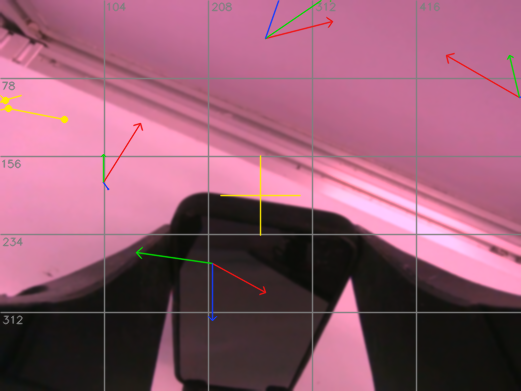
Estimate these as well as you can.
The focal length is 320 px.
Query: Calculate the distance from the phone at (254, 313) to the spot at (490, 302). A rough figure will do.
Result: 11 cm
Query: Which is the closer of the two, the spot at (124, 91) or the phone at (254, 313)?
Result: The phone at (254, 313)
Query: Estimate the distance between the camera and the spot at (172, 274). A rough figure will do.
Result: 14 cm
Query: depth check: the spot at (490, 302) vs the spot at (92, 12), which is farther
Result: The spot at (92, 12)
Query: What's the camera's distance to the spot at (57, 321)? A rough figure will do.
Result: 7 cm
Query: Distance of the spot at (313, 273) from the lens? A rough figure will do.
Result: 13 cm
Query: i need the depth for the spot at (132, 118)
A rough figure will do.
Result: 33 cm
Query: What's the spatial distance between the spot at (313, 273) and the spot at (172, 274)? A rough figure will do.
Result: 6 cm
